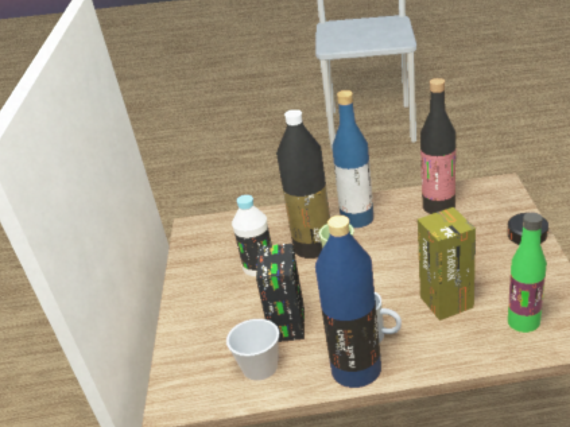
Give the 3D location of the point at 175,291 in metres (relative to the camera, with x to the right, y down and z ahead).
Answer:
(-0.218, 0.159, 1.444)

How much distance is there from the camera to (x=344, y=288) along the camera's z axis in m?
1.031

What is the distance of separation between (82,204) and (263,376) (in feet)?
1.329

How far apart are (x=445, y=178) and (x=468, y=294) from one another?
330mm

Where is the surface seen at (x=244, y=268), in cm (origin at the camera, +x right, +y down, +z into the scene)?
(-8.2, 11.4, 145.3)

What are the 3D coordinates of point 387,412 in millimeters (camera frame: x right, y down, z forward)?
(291, 574, 1950)

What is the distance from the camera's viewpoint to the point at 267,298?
3.985ft

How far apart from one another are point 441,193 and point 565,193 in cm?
147.5

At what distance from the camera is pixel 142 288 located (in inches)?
56.14

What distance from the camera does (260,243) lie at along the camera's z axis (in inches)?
55.36

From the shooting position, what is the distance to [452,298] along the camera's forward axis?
4.043 feet

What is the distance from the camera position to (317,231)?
1433 mm

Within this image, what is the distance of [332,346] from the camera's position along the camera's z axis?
3.671 ft

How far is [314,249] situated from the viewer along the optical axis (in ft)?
4.778

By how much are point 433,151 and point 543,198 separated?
4.844 ft

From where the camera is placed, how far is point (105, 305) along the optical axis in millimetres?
1188
